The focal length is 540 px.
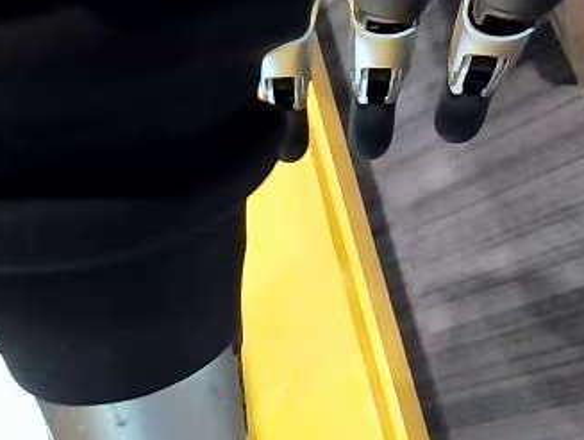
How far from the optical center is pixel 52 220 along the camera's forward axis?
50 millimetres

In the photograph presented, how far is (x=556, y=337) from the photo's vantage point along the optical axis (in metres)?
0.57

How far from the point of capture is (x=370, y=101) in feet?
0.62

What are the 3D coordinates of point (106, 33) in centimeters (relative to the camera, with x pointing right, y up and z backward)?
(-1.5, 1.5, -4.6)

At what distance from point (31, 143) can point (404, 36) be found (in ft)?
0.45

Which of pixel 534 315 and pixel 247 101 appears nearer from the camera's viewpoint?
pixel 247 101

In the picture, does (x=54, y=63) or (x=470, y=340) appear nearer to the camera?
(x=54, y=63)

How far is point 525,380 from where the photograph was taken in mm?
578

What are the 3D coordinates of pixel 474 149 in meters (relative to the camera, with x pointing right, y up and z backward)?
(0.216, 0.082, -0.657)

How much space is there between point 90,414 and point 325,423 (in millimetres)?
428

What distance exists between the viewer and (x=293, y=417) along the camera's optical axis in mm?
474

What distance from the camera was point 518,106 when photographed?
638 mm

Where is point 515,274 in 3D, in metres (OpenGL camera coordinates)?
(0.249, -0.061, -0.606)

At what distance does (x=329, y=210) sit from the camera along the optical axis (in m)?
0.50

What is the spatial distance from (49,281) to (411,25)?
140 mm

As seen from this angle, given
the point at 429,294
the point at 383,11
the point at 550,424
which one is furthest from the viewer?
the point at 429,294

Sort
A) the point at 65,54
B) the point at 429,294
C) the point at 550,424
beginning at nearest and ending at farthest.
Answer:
the point at 65,54
the point at 550,424
the point at 429,294

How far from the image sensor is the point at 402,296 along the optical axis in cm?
67.1

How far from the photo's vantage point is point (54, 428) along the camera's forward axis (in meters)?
0.07

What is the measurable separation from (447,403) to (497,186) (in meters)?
0.26

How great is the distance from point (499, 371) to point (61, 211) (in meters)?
0.62

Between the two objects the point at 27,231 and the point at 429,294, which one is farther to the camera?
the point at 429,294

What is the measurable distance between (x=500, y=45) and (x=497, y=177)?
1.713 feet
